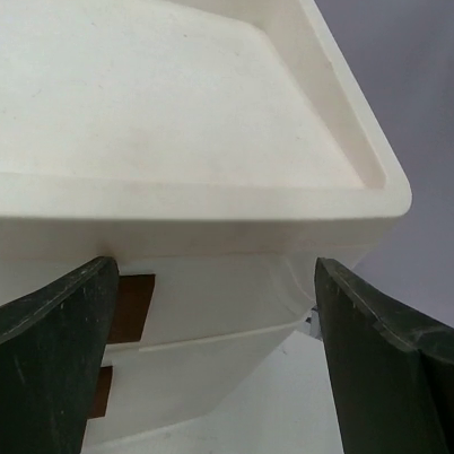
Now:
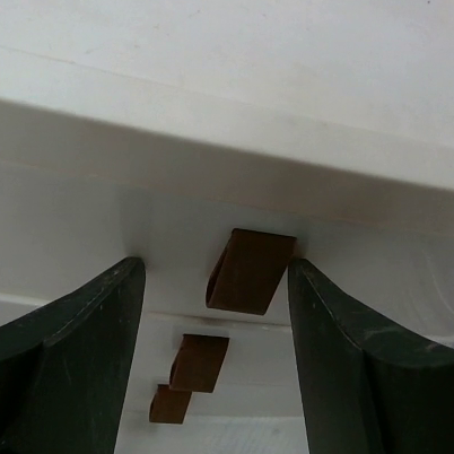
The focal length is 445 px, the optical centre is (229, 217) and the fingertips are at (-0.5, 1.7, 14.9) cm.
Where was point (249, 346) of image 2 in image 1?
[131, 369]
